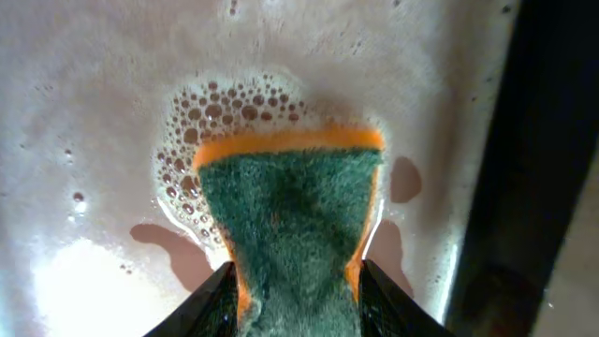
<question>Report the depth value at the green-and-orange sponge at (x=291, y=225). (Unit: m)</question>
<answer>0.093 meters</answer>
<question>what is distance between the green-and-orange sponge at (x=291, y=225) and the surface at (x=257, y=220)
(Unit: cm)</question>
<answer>1.0 centimeters</answer>
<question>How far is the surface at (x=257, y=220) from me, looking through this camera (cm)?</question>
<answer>9.3 centimeters</answer>
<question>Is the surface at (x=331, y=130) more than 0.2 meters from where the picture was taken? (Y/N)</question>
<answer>N</answer>
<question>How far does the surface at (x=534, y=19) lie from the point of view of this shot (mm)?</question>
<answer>84 millimeters</answer>
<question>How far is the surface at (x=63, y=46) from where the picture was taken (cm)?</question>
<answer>8.6 centimeters</answer>
